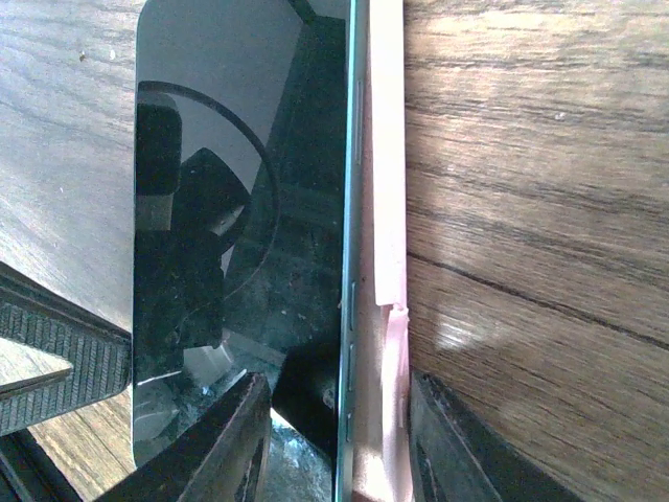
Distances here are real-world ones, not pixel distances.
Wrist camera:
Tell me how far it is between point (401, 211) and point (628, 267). I'd say 4.4 centimetres.
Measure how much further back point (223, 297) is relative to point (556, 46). Depth difference is 3.3 centimetres.
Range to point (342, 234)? It's about 9.2 centimetres away.
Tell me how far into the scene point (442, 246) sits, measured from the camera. Roughly 9.3 centimetres from the viewpoint.
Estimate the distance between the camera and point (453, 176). About 9.0 centimetres from the camera.
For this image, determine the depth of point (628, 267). Maybe 7.3 centimetres.
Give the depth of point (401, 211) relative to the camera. Depth: 9.2 centimetres.
